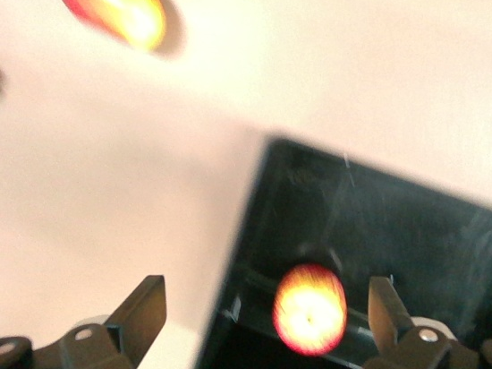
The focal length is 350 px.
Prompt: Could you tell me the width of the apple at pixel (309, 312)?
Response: 6.8 centimeters

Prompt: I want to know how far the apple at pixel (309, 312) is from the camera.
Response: 31.0 centimeters

